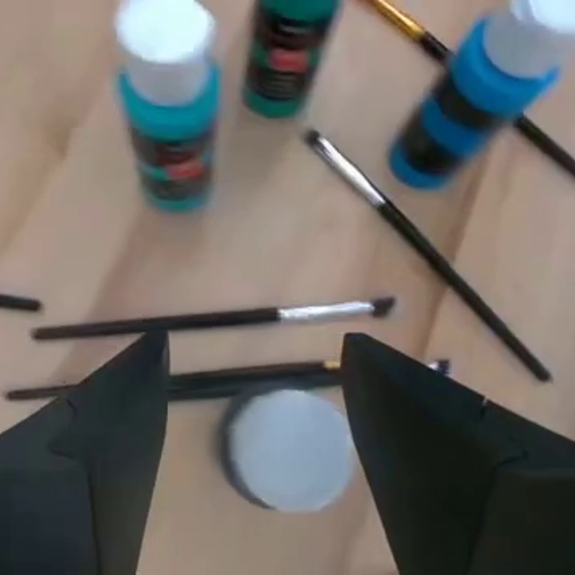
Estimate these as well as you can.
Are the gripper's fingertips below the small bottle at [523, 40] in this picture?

yes

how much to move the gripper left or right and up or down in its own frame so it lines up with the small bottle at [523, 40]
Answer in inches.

3 inches to the right, 3 inches up

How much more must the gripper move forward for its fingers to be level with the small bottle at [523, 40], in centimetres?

8 centimetres

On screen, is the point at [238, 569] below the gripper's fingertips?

yes

